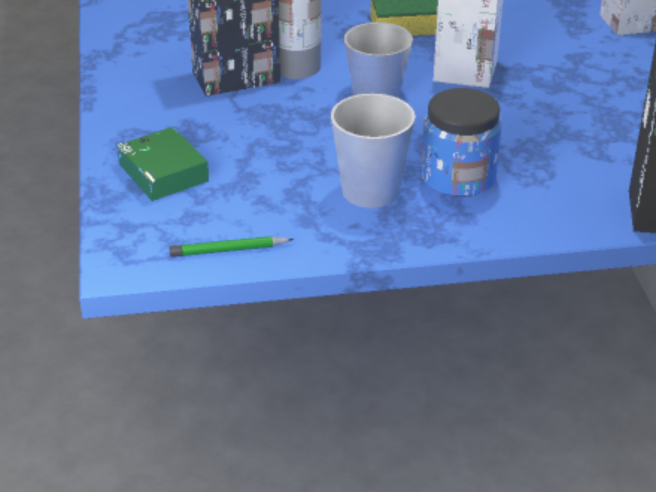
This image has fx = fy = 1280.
Which lies at a shorter distance from the camera: the box at (163,163) or the surface at (187,404)?

That would be the box at (163,163).

Tell me the distance from the viewpoint to the cup at (373,66).

Somewhere near 4.9 ft.

Which one is closer up, the surface at (480,55) or the surface at (345,321)?

I'd say the surface at (480,55).

How do the surface at (354,125) and the surface at (140,70) compare, which is closer to the camera?

I'd say the surface at (354,125).

Say how far the cup at (373,66) is from the box at (163,163).

Looks like 0.9 ft.

Camera distance of the surface at (273,26)?

Estimated at 5.0 ft.

